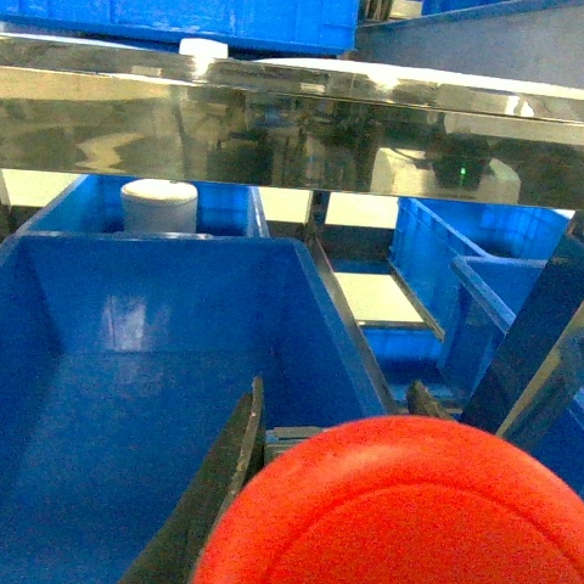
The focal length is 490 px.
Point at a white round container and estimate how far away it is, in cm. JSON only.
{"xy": [156, 206], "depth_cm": 89.2}
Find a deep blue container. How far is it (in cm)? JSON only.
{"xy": [319, 27], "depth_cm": 55.8}
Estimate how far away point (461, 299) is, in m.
0.65
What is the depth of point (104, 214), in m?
0.98
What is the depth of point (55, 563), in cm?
41.5
